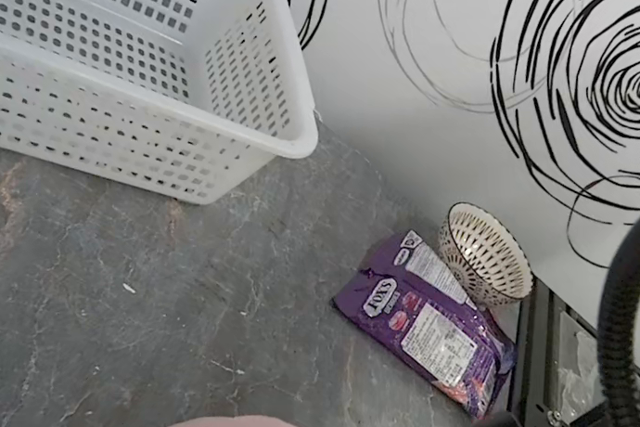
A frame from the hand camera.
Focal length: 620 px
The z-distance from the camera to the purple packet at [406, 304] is 55 cm.
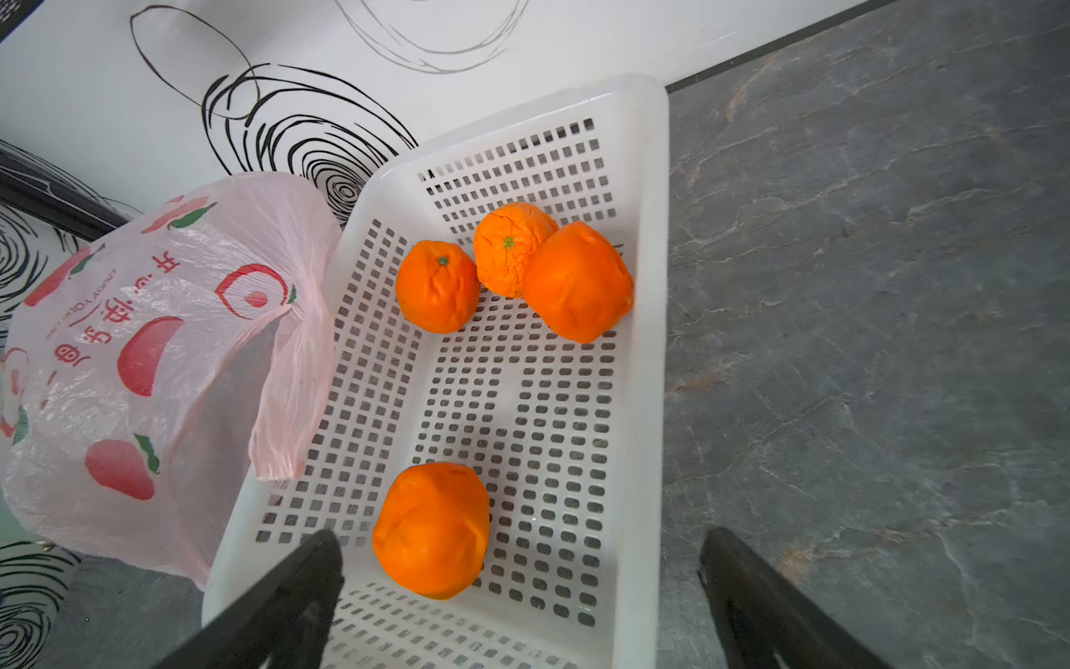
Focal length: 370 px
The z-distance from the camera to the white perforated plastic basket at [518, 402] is 30 cm.
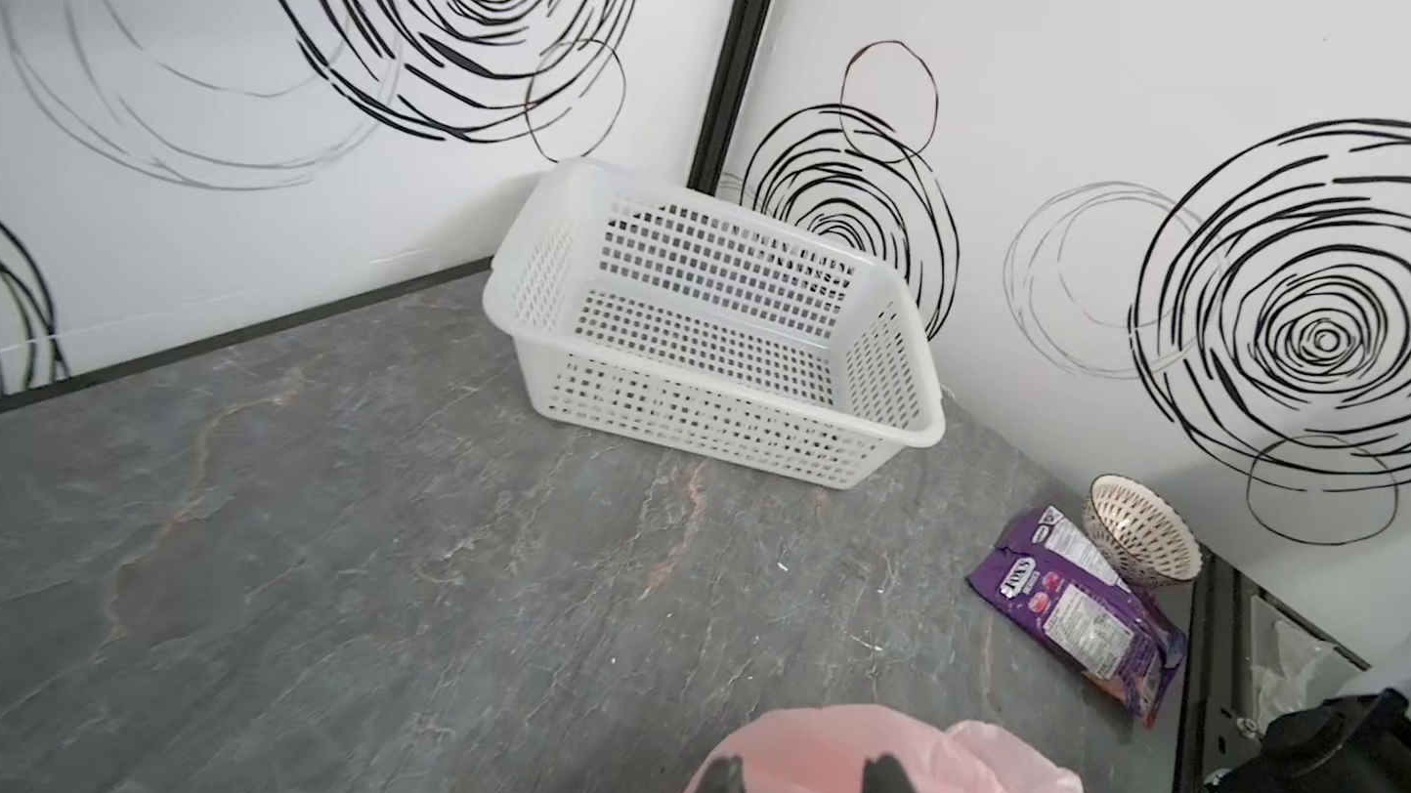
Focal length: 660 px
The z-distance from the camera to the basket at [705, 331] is 67 cm.
